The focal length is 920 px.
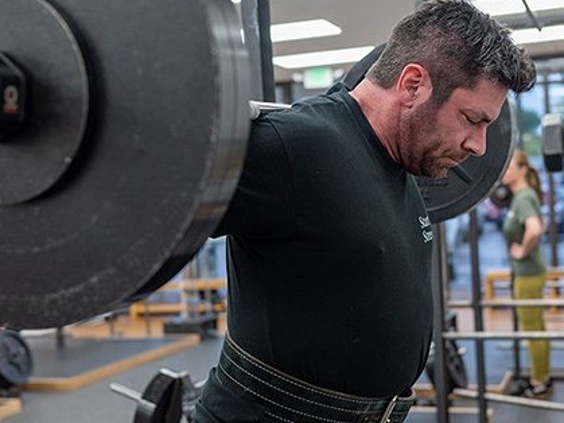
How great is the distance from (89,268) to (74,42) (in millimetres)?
178

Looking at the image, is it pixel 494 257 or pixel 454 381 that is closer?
pixel 454 381

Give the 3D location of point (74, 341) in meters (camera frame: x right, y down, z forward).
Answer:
(-1.89, 1.18, 8.33)

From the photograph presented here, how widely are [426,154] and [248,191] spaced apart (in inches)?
13.6

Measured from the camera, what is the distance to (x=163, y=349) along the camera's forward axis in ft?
24.6

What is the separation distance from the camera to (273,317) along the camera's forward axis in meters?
1.12

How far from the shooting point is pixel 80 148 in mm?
735

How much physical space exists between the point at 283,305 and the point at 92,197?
0.43m

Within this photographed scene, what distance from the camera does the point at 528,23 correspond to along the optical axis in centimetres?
348

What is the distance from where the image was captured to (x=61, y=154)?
734mm

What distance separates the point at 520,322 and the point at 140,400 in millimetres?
3172

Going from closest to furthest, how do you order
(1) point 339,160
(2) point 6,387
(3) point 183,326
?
(1) point 339,160
(2) point 6,387
(3) point 183,326

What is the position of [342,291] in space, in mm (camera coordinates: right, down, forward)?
(73, 97, 1106)

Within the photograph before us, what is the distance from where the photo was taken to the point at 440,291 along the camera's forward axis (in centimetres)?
319

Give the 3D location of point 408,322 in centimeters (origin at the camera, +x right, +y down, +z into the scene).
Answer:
(16, 14, 118)

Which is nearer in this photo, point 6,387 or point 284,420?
point 284,420

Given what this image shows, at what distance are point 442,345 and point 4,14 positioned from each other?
2.70 metres

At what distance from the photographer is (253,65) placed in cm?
147

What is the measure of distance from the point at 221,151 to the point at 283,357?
0.49 m

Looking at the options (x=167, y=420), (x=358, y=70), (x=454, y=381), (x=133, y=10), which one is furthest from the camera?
(x=454, y=381)

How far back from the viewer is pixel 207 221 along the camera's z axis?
2.41 feet

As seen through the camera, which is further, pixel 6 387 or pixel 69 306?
pixel 6 387

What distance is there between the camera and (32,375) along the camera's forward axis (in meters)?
6.64
